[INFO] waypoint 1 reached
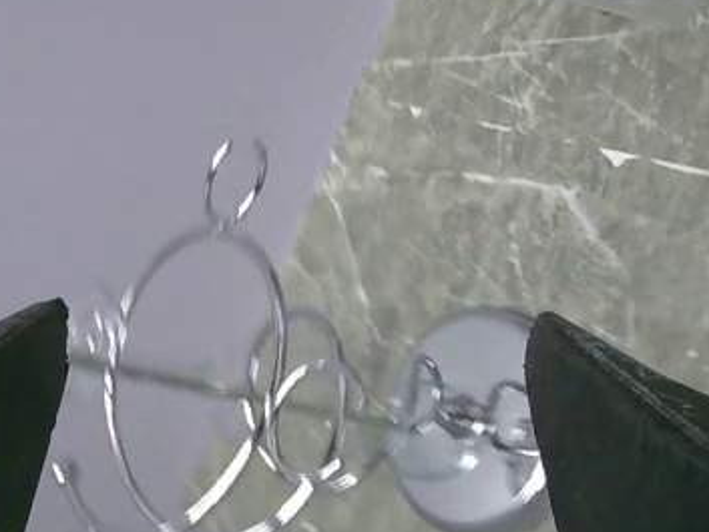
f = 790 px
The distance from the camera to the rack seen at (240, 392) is 0.719 m.
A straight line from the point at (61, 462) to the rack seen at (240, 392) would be 0.164 m long.
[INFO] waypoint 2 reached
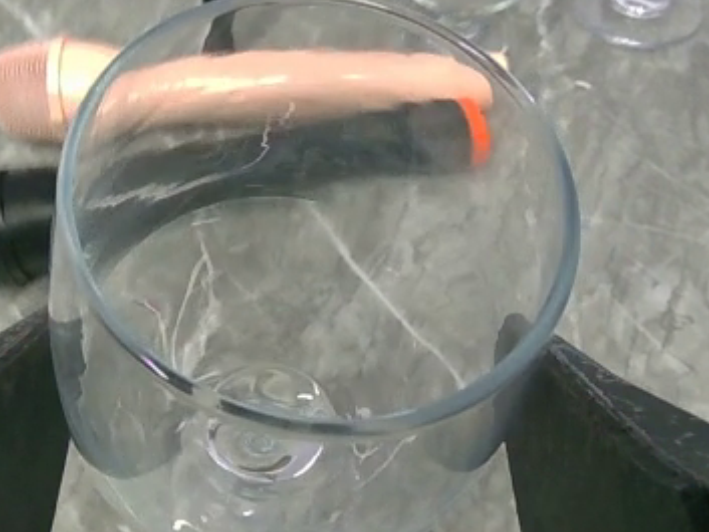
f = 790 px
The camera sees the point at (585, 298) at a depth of 0.324 m.
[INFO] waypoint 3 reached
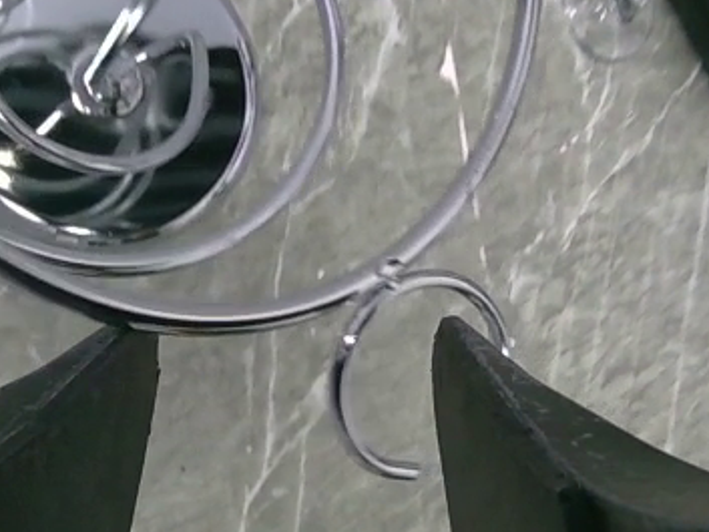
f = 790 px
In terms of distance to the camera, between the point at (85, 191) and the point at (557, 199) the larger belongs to the point at (557, 199).
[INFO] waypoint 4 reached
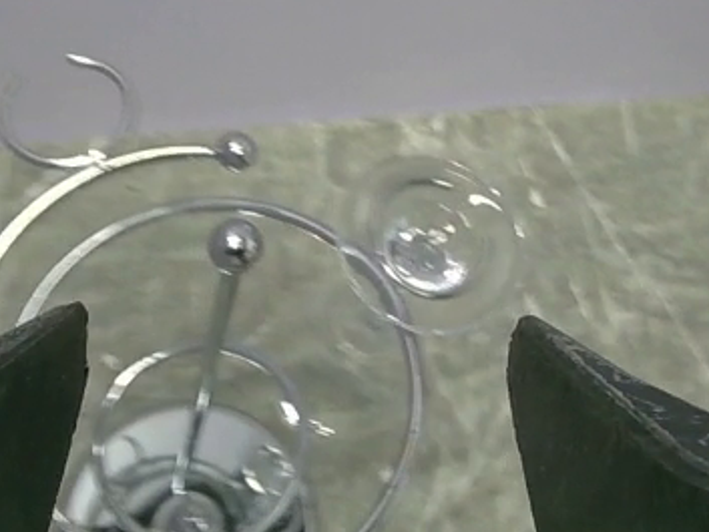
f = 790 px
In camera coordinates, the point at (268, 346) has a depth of 0.511 m.
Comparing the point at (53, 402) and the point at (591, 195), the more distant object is the point at (591, 195).
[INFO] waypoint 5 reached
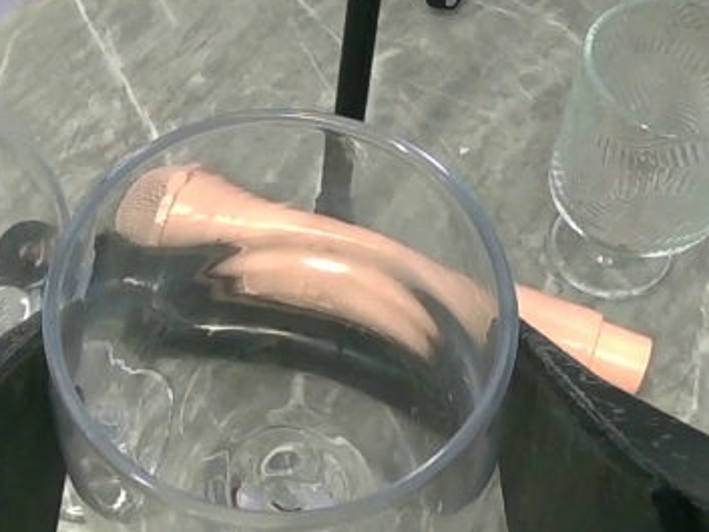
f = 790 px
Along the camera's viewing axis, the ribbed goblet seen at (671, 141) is 0.253 m out.
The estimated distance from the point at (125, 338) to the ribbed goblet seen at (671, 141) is 0.186 m.
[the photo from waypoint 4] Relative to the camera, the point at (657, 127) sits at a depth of 0.685 m.
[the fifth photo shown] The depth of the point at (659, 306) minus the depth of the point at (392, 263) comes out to 0.177 m.
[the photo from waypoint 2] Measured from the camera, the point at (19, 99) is 0.336 m away.
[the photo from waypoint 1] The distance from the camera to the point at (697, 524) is 0.083 m.
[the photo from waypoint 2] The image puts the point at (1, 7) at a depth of 0.424 m.
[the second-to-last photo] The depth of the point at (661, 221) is 0.637 m.
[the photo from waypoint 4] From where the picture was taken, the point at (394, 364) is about 0.526 m away.
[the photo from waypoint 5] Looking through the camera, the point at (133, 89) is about 0.421 m away.
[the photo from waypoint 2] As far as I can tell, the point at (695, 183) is 0.356 m from the camera.
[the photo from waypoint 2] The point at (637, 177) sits 0.358 m from the camera.
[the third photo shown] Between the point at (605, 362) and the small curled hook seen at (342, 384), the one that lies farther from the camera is the point at (605, 362).
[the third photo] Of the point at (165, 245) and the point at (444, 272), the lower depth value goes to the point at (165, 245).
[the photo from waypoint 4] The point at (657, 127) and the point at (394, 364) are 0.340 m apart.
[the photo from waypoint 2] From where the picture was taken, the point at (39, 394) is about 0.123 m away.
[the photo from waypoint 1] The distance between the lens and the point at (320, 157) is 0.725 m.
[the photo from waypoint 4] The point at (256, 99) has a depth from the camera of 0.575 m.
